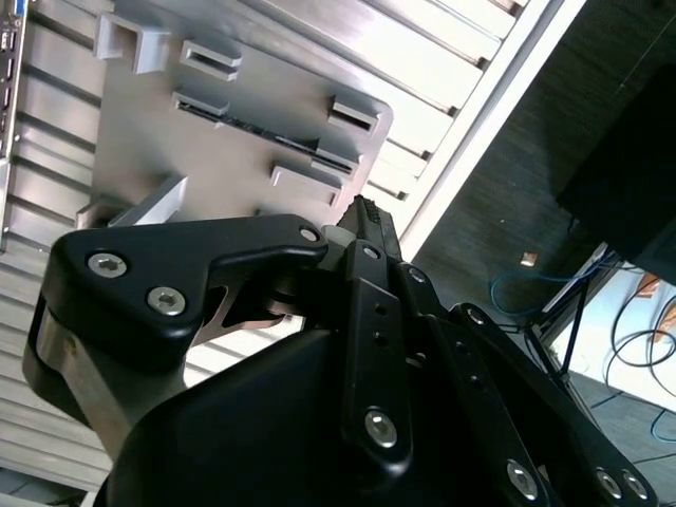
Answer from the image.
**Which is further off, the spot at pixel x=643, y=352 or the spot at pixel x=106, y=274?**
The spot at pixel x=643, y=352.

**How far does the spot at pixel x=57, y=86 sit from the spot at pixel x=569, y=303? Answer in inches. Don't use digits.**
Fifty-three inches.

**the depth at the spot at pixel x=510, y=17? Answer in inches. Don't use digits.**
Twelve inches.

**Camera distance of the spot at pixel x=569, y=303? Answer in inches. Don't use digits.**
Fifty inches.

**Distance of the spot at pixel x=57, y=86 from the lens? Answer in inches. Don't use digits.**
Thirteen inches.

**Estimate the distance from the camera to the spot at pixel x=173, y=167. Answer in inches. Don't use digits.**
Fourteen inches.

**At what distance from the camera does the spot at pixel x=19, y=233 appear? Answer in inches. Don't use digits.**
Fifteen inches.

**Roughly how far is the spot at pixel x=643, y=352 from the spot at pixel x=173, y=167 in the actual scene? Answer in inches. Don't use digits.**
Sixty-two inches.

